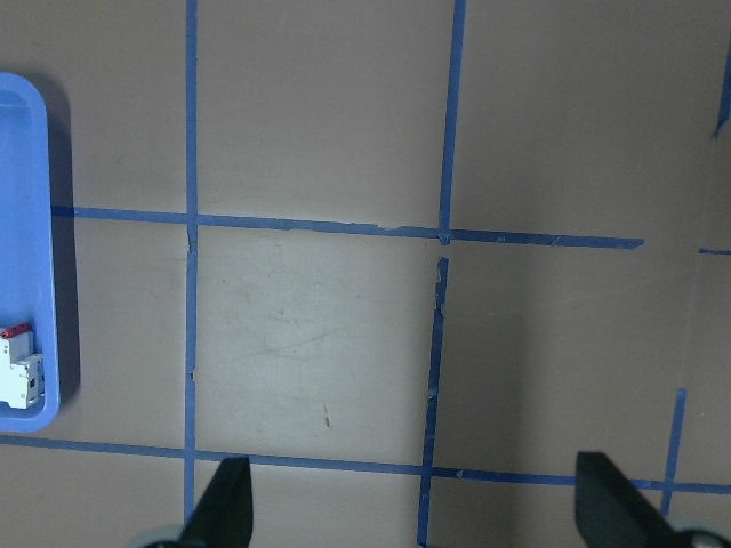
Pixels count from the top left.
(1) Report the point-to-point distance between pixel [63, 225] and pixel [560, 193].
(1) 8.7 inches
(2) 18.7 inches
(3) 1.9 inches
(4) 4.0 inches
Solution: 2
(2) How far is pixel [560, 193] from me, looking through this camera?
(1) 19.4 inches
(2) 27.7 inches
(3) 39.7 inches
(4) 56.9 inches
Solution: 1
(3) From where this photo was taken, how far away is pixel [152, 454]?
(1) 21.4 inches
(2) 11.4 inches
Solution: 1
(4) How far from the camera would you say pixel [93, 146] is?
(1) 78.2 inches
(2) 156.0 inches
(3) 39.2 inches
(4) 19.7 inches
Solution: 4
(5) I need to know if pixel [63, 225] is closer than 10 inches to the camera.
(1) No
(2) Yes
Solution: 1
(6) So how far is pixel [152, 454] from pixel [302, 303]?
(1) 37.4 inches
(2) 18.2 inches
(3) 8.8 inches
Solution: 3
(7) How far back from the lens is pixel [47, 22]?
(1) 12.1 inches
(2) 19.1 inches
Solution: 2
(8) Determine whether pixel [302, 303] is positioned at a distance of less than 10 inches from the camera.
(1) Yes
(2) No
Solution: 2
